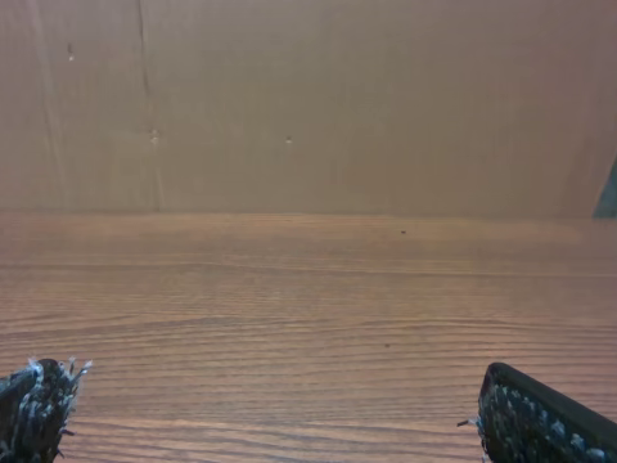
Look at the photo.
Point (175, 416) sits 30cm from the camera.
From the lens, point (575, 377) is about 37cm away.
When point (580, 272) and point (465, 148) are compared by camera distance, the farther is point (465, 148).
From the viewpoint of this photo, point (55, 166) is 59cm away.
Along the camera's viewing axis, point (228, 301) is 43cm out.
In camera coordinates, point (167, 68) has a depth of 54cm.
The actual distance between point (465, 148) and point (575, 377) is close to 36cm.
The estimated distance from point (228, 301) to point (167, 68) is 33cm.
